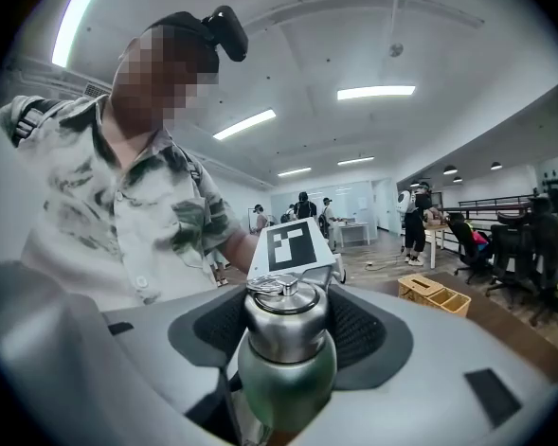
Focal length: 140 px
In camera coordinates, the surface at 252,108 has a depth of 2.6 meters.
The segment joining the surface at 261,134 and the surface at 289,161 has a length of 2.1 meters.
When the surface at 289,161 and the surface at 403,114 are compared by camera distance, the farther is the surface at 289,161.
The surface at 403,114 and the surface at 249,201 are 5.6 meters apart.
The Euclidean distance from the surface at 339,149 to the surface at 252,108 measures 3.5 meters.
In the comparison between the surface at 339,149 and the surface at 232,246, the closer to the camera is the surface at 232,246.
